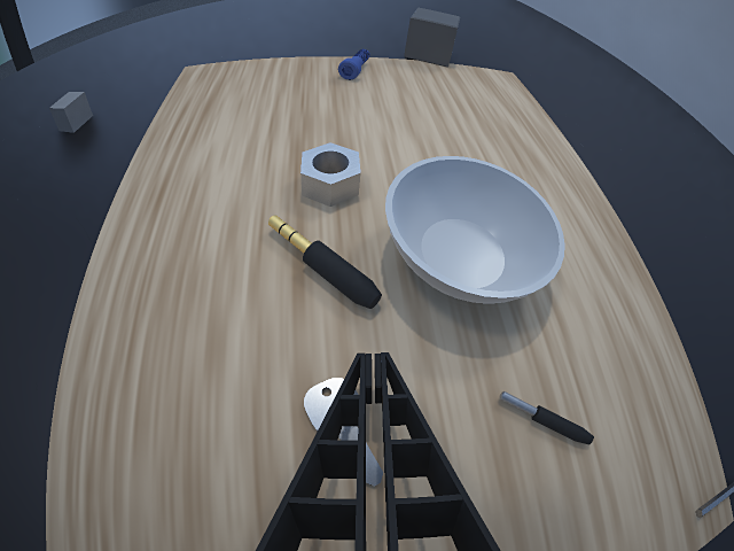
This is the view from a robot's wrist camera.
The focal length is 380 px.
Q1. Can you see whether the bolt @ column 353, row 64 or the plug @ column 330, row 266 is farther from the camera?
A1. The bolt

Q2. What's the distance to the cube @ column 71, row 111 from the camera position? (in cm)
A2. Approximately 22.8 centimetres

Q3. Need depth of the key @ column 318, row 411 from the camera. (in cm)
A3. Approximately 13.9 centimetres

Q4. As seen in the photo, which lies farther from the camera: the point at column 477, row 369 or the nut @ column 330, row 184?
A4. The nut @ column 330, row 184

